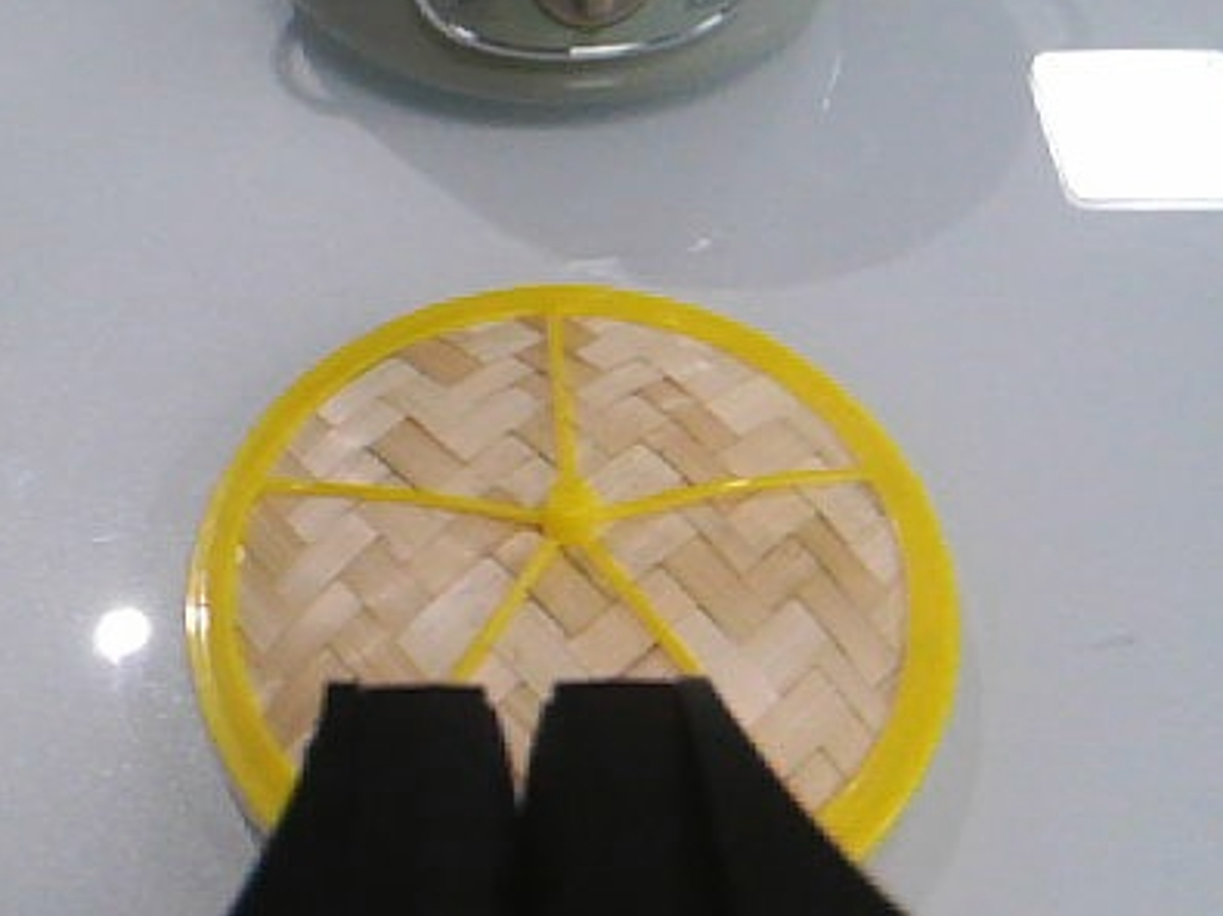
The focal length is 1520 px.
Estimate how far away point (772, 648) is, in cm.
41.3
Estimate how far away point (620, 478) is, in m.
0.440
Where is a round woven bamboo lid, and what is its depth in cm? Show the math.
Location: (537, 484)
Opposite edges: (199, 543), (951, 582)
Size in the image = √((951 - 199)² + (582 - 543)²) = 753 px
Physical size ≈ 21.8 cm
Distance from the camera = focal length · physical size / size in the image = 1520 · 21.8 / 753 = 44.0 cm
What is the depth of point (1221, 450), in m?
0.490
